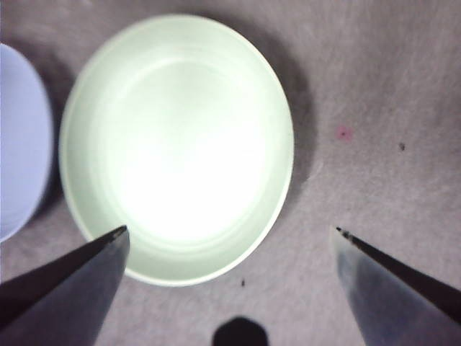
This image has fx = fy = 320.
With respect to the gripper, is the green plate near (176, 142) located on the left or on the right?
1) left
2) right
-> 1
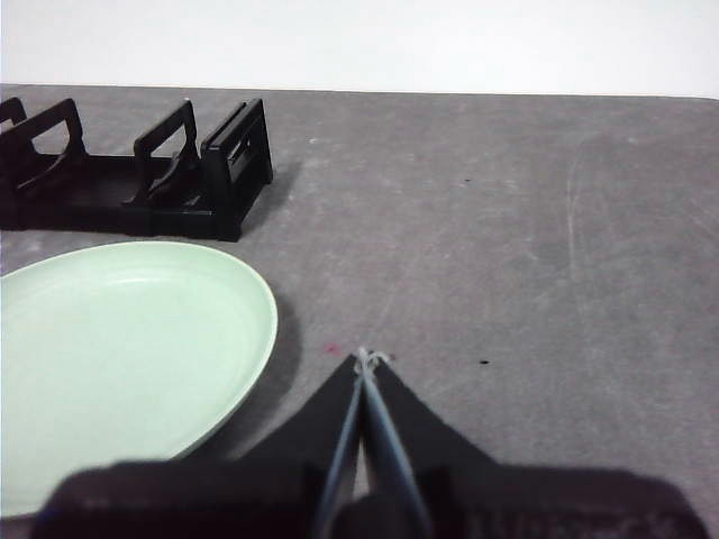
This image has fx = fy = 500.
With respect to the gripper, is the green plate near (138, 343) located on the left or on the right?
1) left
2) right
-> 1
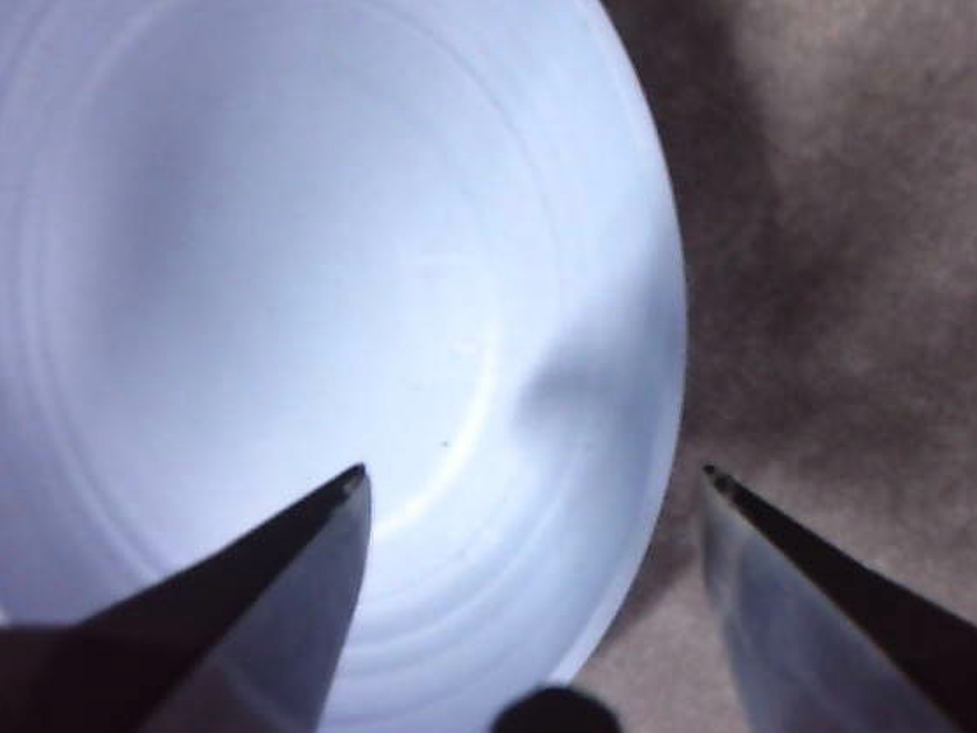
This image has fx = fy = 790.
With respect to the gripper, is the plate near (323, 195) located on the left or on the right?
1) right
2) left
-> 2
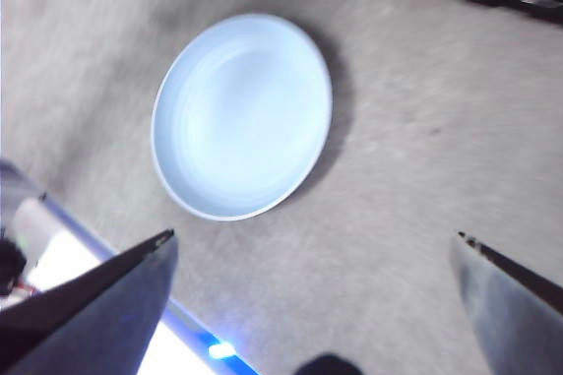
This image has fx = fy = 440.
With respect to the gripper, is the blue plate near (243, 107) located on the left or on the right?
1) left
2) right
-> 1
